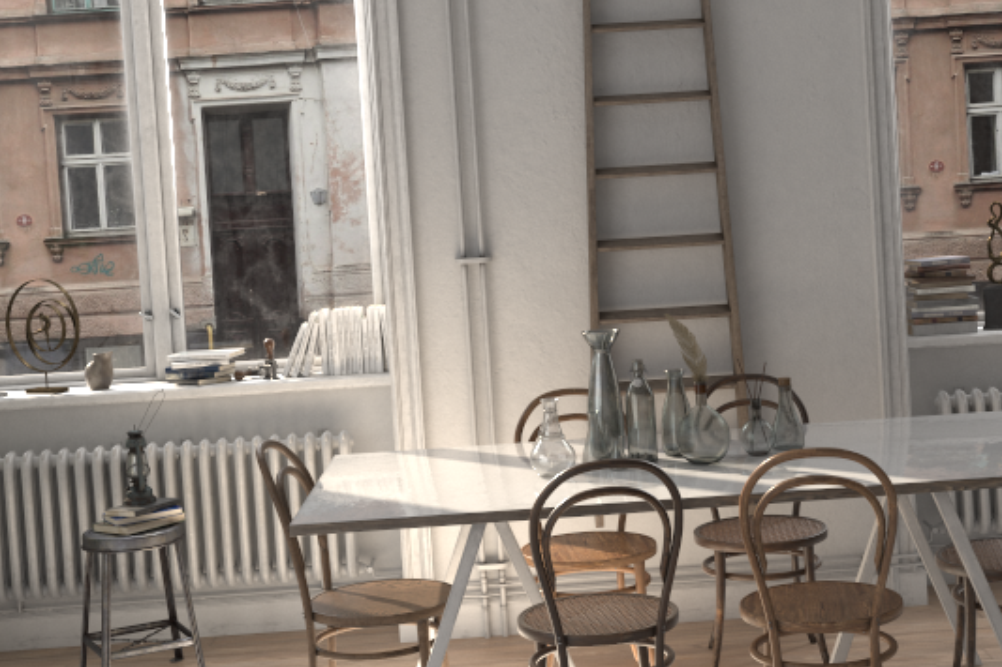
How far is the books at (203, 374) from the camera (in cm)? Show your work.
Edge pixels: (166, 376), (232, 370)
Physical size ≈ 25.0 cm
Size in pixels = sqrt((232 - 166)^2 + (376 - 370)^2) = 66 px
Focal length ≈ 1670 px
Depth = focal length * physical size / size in pixels = 1670 * 25.0 / 66 = 632.6 cm
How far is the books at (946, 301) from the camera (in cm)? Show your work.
Edge pixels: (905, 300), (977, 302)
Physical size ≈ 27.7 cm
Size in pixels = sqrt((977 - 905)^2 + (302 - 300)^2) = 72 px
Depth = focal length * physical size / size in pixels = 1670 * 27.7 / 72 = 642.5 cm
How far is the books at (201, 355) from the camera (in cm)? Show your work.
Edge pixels: (167, 359), (243, 354)
Physical size ≈ 28.6 cm
Size in pixels = sqrt((243 - 167)^2 + (359 - 354)^2) = 76 px
Depth = focal length * physical size / size in pixels = 1670 * 28.6 / 76 = 628.4 cm
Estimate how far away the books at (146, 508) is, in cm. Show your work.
Edge pixels: (103, 514), (179, 503)
Physical size ≈ 26.5 cm
Size in pixels = sqrt((179 - 103)^2 + (514 - 503)^2) = 77 px
Depth = focal length * physical size / size in pixels = 1670 * 26.5 / 77 = 574.7 cm
